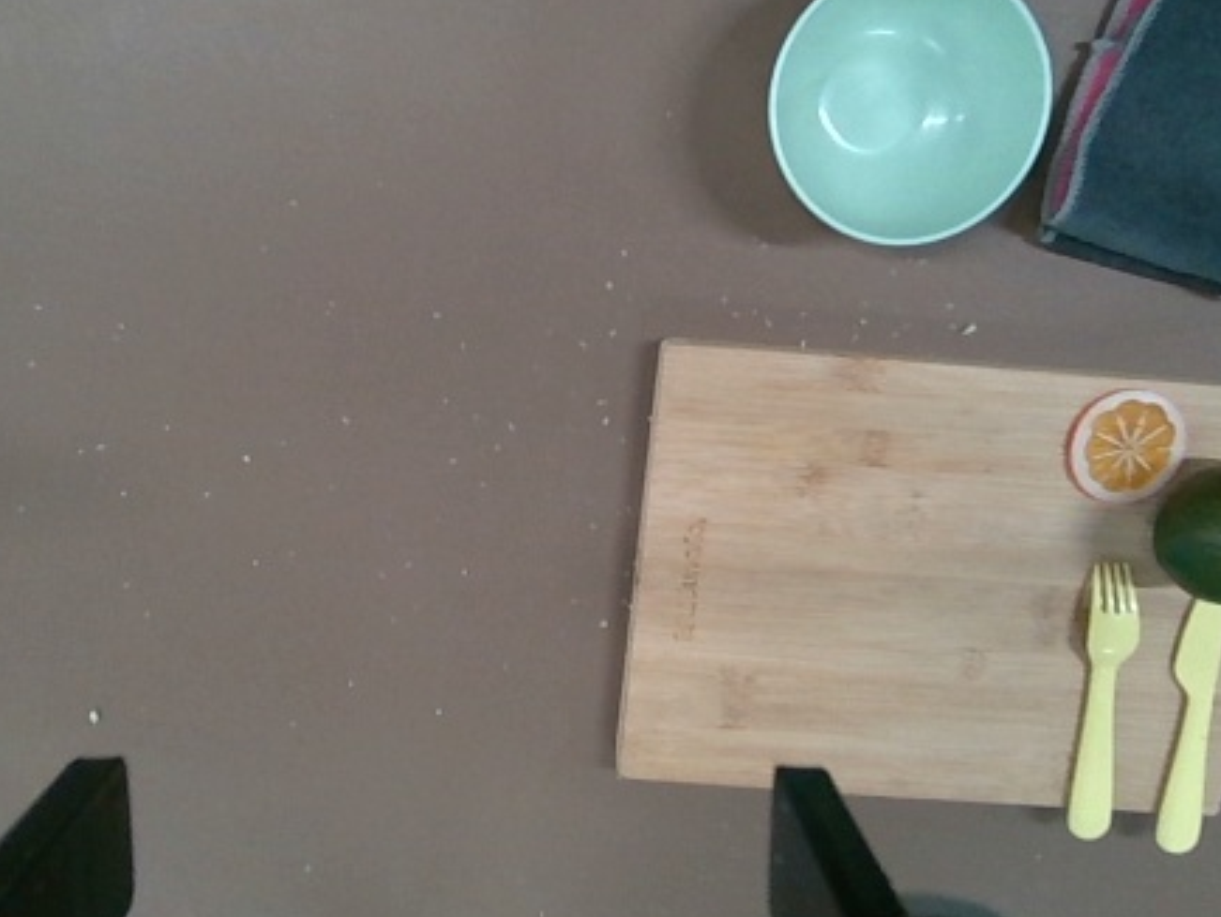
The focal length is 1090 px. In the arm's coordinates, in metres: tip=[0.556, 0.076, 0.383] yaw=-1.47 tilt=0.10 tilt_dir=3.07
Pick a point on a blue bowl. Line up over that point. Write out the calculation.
Blue bowl: pixel (910, 88)
Spot straight below the gripper: (516, 351)
Offset right in the image ≈ 0.180 m
Offset up in the image ≈ 0.123 m
Image right, in the arm's axes = (cos(yaw), sin(yaw)) = (cos(-1.47), sin(-1.47)) = (0.101, -0.995)
Image up, in the arm's axes = (-sin(yaw), cos(yaw)) = (0.995, 0.101)
Move = offset right × image right + offset up × image up = 0.180 × (0.101, -0.995) + 0.123 × (0.995, 0.101) = (0.141, -0.167) m
Target = tip + move = (0.556, 0.076) + (0.141, -0.167) = (0.697, -0.091) m
Length of the move = √(0.141² + (-0.167)²) = 0.219 m
Lined up before moving (within 0.02 m)? 0.219 ≥ 0.02, so no
